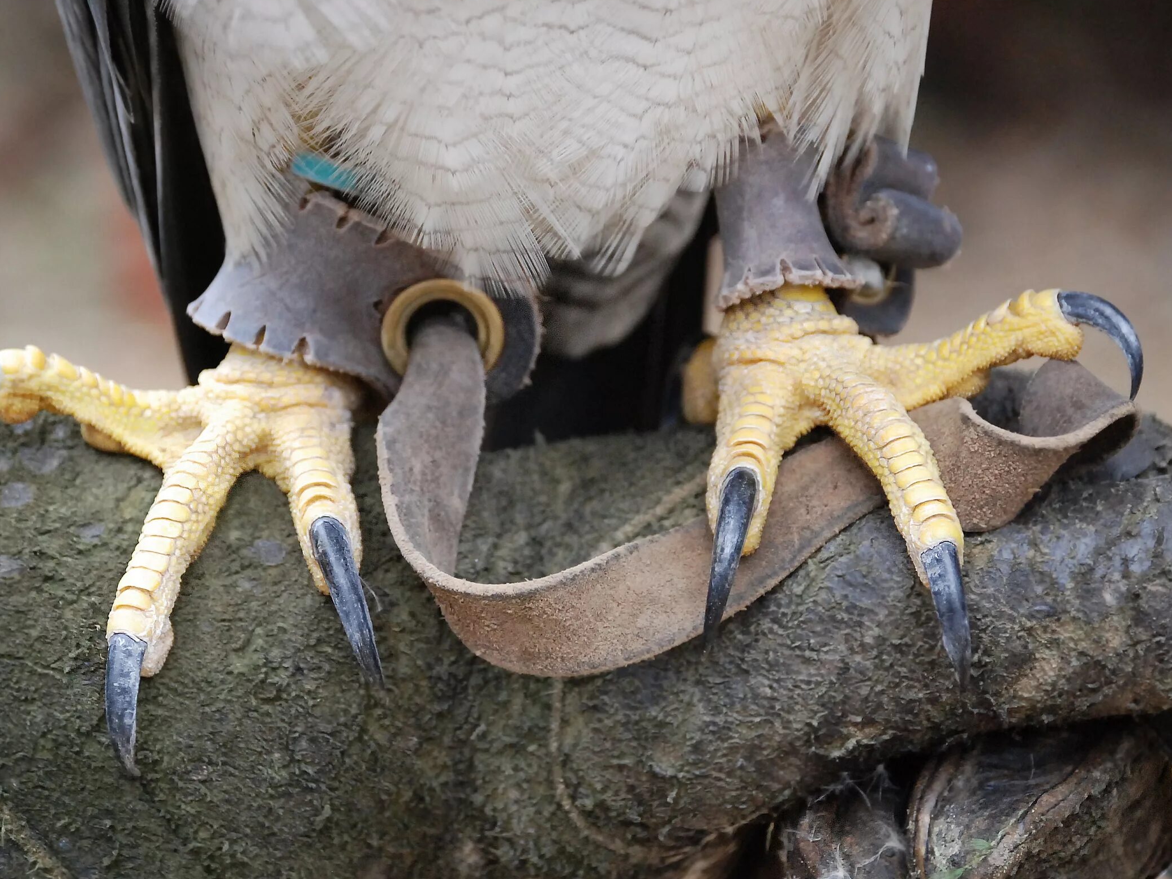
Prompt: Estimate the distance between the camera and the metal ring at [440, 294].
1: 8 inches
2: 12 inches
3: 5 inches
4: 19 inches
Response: 1

